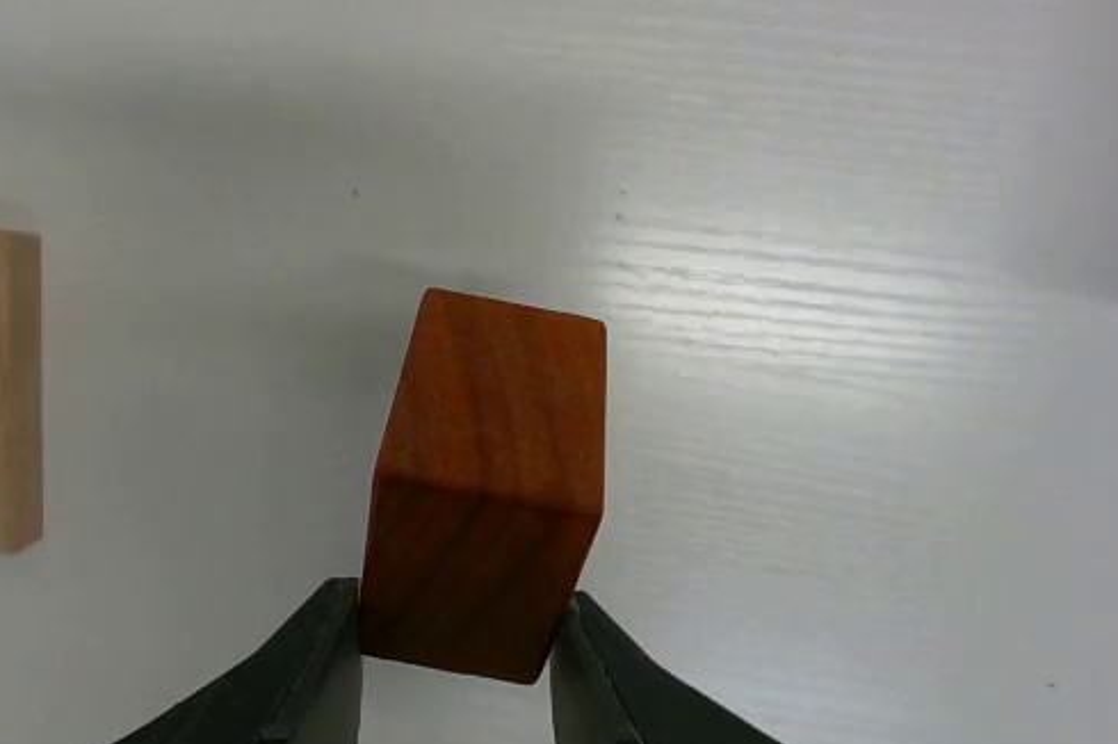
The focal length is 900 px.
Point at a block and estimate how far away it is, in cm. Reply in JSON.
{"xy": [489, 466], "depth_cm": 11.6}
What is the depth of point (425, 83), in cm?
19.4
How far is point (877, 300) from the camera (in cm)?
19.9
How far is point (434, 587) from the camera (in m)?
0.126
